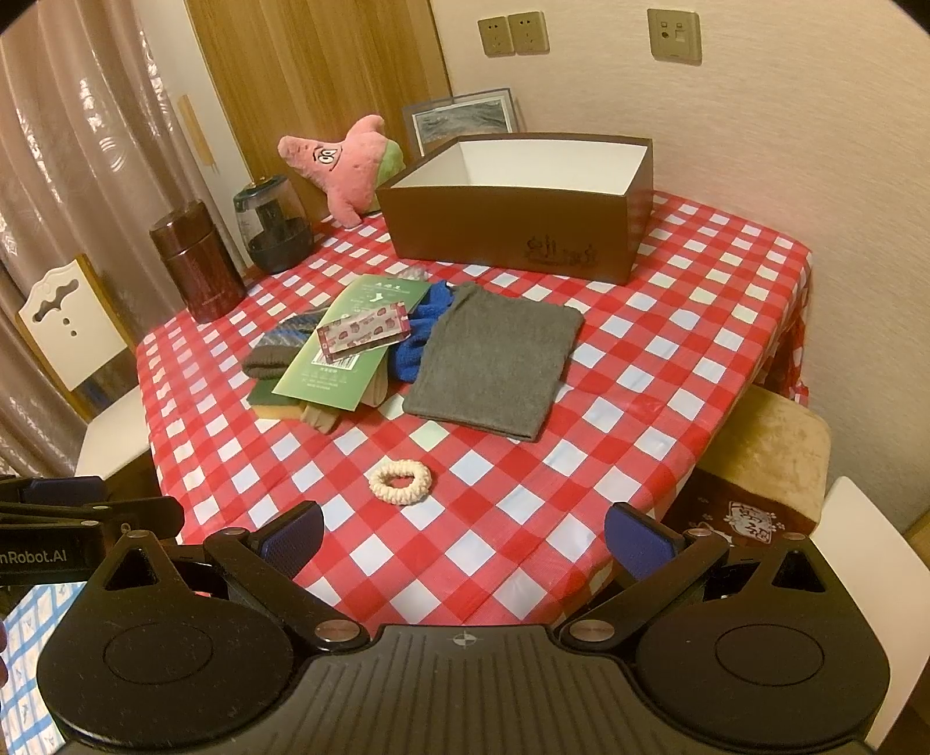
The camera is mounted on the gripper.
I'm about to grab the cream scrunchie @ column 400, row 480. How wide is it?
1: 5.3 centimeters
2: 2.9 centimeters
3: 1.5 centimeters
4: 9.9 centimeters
1
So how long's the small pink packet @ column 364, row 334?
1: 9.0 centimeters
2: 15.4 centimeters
1
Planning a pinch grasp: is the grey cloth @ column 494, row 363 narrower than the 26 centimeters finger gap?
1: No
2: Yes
2
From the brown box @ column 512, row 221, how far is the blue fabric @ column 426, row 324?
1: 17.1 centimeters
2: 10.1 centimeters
1
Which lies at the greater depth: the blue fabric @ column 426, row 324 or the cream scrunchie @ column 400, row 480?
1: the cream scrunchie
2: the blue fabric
2
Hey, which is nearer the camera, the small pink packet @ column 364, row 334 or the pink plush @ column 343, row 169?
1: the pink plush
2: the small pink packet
2
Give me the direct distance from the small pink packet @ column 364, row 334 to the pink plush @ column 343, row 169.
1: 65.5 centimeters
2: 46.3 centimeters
2
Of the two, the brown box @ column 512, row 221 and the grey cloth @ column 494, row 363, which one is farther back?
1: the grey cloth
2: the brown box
2
